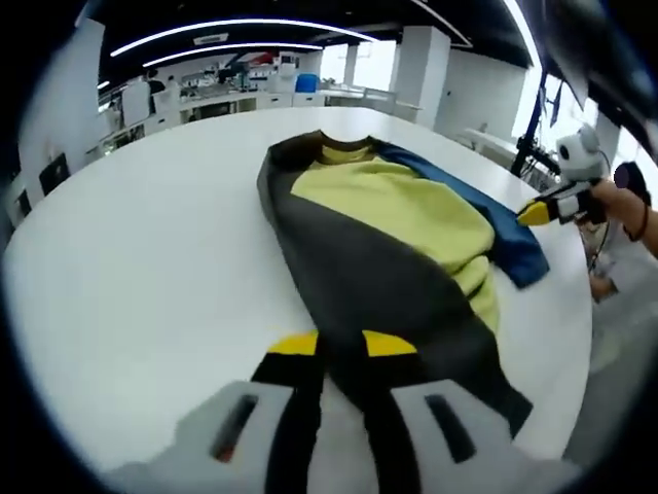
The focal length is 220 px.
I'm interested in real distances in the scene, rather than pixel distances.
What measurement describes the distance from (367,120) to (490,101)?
15.096 ft

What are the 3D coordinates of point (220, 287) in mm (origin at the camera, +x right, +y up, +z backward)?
(-87, -33, -142)

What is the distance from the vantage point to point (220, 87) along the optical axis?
2.39 m

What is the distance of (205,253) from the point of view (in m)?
0.16

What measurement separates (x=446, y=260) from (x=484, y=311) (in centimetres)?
5.7

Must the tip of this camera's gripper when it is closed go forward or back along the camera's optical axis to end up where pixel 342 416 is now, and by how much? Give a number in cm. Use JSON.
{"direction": "back", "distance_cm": 3.5}

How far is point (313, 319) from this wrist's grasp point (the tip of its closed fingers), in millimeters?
14

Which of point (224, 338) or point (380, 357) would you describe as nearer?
point (380, 357)

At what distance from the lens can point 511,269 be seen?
0.18 m

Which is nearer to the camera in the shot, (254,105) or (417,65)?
(254,105)

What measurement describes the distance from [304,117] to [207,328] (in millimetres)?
716

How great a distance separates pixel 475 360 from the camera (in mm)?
102

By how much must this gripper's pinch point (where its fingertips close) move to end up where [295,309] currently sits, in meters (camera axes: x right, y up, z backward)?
(-0.026, 0.006, -0.015)

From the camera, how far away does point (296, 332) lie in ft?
0.41

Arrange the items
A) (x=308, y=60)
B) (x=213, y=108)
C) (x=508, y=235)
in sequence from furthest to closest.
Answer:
(x=308, y=60) > (x=213, y=108) > (x=508, y=235)

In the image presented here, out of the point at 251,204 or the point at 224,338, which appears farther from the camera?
the point at 251,204

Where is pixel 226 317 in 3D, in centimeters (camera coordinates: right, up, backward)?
(-7.5, -5.0, -12.6)

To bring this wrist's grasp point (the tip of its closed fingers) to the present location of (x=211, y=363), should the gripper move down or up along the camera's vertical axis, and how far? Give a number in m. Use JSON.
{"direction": "down", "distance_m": 0.023}

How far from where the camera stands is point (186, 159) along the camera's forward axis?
1.083 feet

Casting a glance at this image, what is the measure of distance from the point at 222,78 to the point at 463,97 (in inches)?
226.23

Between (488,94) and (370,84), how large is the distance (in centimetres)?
304.4

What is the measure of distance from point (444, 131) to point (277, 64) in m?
4.65

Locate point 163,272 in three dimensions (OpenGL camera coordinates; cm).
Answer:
(-14.9, -2.5, -14.0)

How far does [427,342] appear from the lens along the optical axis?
0.381 ft

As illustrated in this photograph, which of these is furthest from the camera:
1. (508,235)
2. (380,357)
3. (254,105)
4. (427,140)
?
(254,105)

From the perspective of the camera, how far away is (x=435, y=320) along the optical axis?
126mm

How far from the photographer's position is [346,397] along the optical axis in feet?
0.33
